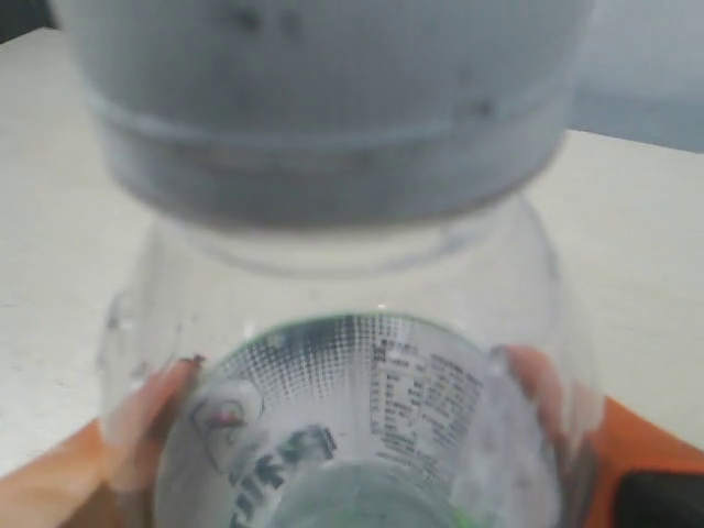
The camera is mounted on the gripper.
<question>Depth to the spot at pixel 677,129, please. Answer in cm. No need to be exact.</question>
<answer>47 centimeters.</answer>
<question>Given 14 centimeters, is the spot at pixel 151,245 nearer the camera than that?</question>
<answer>No.</answer>
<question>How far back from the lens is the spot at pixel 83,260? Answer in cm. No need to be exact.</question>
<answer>35 centimeters.</answer>
